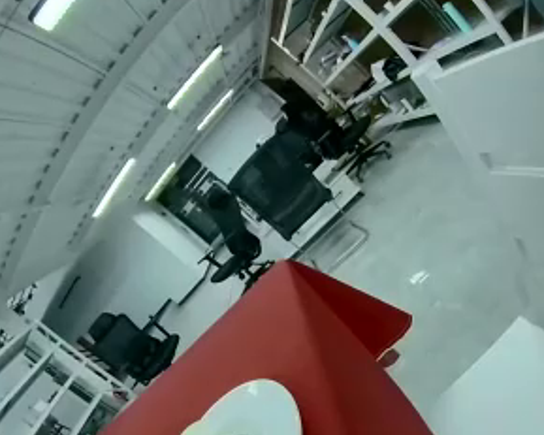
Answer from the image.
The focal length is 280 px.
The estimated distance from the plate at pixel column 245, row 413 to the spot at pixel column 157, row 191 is 4.7 metres.
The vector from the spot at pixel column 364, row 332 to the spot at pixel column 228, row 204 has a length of 2.7 metres.
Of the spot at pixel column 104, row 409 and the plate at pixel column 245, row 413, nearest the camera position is the plate at pixel column 245, row 413.
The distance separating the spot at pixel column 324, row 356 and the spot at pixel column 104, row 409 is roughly 4.4 metres.
